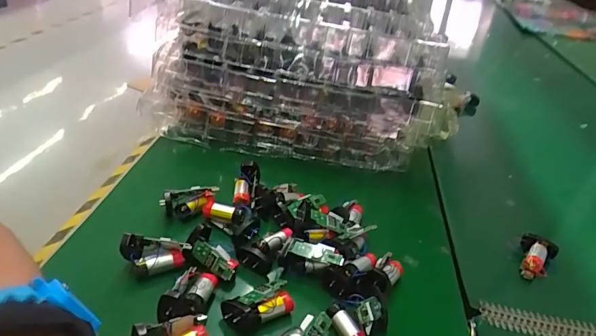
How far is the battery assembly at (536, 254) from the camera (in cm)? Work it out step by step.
Edges: (531, 233), (531, 280)
True size ≈ 4.6 cm
Size in the image = 280 - 233 = 47 px
Focal length ≈ 420 px
Distance = focal length × true size / size in the image = 420 × 4.6 / 47 = 41.1 cm
